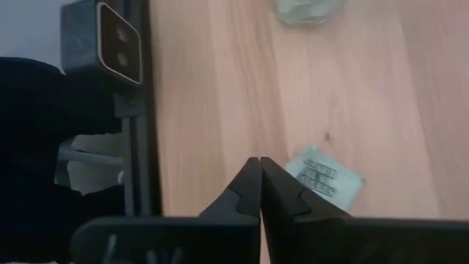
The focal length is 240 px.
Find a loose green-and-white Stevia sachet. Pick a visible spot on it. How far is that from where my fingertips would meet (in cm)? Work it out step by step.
Where the fingertips would meet: pixel (257, 173), depth ≈ 10.9 cm
Loose green-and-white Stevia sachet: pixel (322, 176), depth ≈ 16.2 cm
Forward = object depth - fingertip depth = 16.2 - 10.9 = 5.3 cm
Right of the fingertips ≈ 5.0 cm
Down from the fingertips ≈ 1.1 cm
Distance = √(forward² + right² + down²) = √(5.3² + 5.0² + 1.1²) = 7.4 cm
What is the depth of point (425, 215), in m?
0.154
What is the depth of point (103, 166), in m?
0.180
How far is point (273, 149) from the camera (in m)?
0.169
